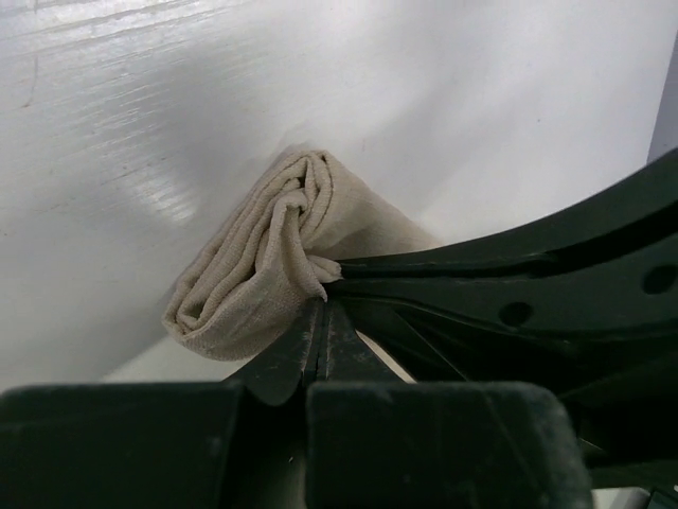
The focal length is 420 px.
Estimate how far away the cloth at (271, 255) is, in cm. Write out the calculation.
Real size ≈ 8.6 cm
Edges: (162, 320), (375, 194)
Size in the image = √((375 - 162)² + (320 - 194)²) = 247 px
Distance = focal length × real size / size in the image = 420 × 8.6 / 247 = 14.6 cm
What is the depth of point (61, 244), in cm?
11.4
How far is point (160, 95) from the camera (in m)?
0.118
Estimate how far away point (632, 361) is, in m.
0.086
